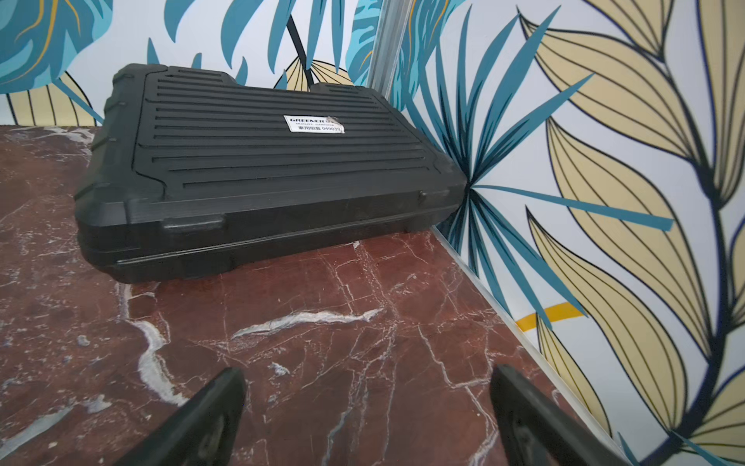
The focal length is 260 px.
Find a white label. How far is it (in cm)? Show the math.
Position in the image: (313, 123)
Edges: (287, 123), (342, 125)
Size in the image = sqrt((342 - 287)**2 + (125 - 123)**2) = 55 px
Physical size ~ 6.8 cm
Distance from the camera = focal length * physical size / size in the image = 260 * 6.8 / 55 = 32.1 cm
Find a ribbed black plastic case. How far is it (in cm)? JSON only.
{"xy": [258, 173], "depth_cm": 22.9}
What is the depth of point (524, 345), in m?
0.267
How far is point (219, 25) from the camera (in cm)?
36.2
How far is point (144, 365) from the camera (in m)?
0.180
